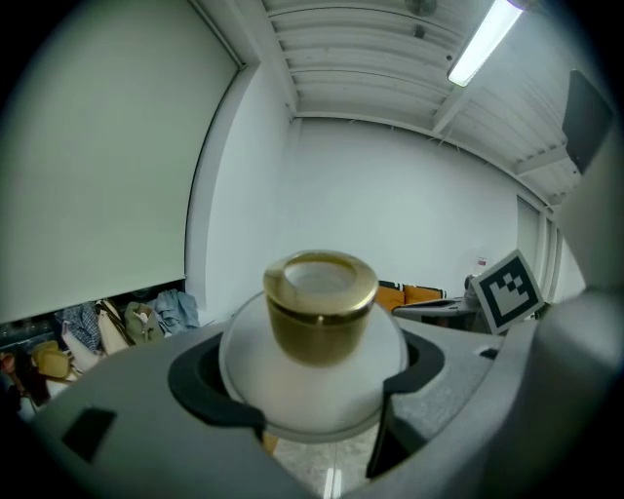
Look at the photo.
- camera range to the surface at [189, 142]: 27.9 inches
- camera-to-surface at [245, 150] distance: 40.8 inches
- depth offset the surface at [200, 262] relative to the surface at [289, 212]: -38.5 inches
